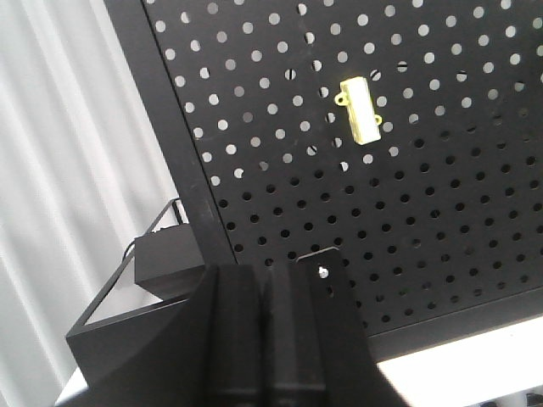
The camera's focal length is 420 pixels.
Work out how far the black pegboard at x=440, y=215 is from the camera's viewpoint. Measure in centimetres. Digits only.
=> 27.2
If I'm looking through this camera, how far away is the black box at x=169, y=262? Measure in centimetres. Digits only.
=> 32.7
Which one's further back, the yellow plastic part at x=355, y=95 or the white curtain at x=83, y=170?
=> white curtain
